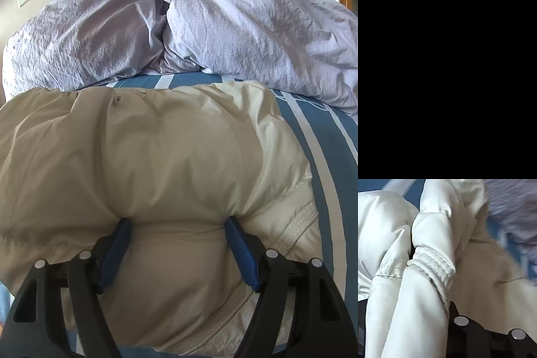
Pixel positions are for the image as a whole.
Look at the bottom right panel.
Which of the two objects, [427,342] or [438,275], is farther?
[438,275]

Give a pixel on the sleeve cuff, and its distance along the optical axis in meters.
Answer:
(429, 266), 0.088 meters

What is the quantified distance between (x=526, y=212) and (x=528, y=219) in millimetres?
25

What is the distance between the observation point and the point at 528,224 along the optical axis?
421mm

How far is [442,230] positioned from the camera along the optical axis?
0.324 feet

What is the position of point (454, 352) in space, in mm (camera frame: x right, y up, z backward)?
(4, -34, -74)

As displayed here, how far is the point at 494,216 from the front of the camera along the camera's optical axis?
0.397 metres

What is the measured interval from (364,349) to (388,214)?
7.4cm

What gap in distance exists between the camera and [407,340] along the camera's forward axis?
65 millimetres

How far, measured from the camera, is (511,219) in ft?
1.331

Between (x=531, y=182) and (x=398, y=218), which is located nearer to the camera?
(x=398, y=218)

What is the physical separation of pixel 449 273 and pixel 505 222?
35.5 cm

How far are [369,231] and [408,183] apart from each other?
16.6cm

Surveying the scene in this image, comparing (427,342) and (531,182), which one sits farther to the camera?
(531,182)

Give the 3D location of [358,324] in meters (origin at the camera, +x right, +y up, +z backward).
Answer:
(-0.038, -0.026, -0.076)

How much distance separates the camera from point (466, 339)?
0.076 m

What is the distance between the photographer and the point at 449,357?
0.243ft

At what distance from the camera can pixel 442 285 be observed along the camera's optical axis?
85mm
